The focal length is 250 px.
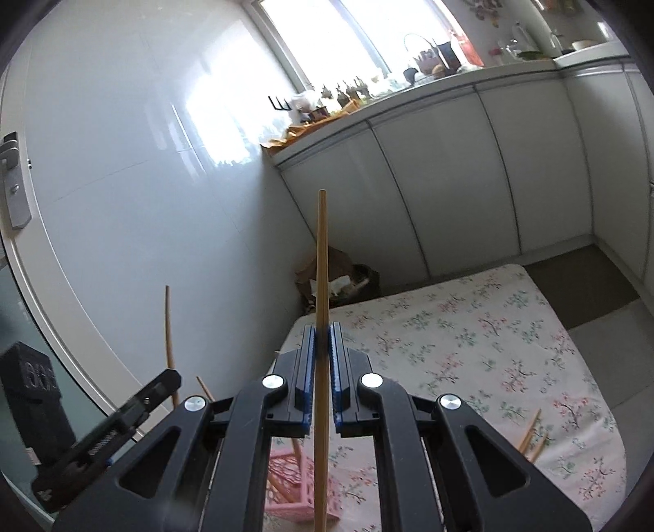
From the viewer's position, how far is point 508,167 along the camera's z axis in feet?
2.040

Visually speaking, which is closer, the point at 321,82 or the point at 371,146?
the point at 371,146

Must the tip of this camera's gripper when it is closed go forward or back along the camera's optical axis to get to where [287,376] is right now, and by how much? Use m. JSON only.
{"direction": "back", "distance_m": 0.045}

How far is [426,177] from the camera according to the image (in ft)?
2.477

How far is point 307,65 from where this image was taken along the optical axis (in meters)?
1.206

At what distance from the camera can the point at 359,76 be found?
1.107m

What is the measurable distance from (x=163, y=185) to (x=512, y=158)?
1037 mm

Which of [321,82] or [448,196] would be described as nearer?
[448,196]

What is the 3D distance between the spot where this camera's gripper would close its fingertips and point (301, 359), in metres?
0.038

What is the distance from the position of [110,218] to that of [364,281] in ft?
2.227

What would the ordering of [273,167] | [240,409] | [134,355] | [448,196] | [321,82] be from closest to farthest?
[240,409] → [134,355] → [448,196] → [273,167] → [321,82]

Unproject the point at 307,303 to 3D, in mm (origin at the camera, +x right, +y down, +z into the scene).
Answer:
(-51, 110, 870)

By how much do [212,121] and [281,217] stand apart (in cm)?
42.8

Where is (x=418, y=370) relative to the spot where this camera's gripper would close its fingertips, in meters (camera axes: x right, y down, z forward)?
(0.154, 0.122, 0.235)

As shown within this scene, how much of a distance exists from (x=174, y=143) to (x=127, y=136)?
0.148m

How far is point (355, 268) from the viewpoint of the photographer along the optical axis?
847 millimetres

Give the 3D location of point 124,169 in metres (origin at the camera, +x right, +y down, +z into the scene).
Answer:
(-0.450, -0.232, 0.407)

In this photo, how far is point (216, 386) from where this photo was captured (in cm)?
51.3

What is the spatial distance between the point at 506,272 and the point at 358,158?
23.72 inches

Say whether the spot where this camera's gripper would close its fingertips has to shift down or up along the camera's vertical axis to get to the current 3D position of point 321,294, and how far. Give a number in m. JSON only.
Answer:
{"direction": "up", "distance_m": 0.025}

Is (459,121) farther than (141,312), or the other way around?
(459,121)

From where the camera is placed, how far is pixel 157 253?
470 mm

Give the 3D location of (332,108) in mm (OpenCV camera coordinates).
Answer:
(55, -934, 1230)

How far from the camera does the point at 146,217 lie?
45.3cm

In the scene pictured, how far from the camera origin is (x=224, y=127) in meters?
0.712

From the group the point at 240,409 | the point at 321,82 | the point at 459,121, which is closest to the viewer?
the point at 240,409

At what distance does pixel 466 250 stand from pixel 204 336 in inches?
35.08
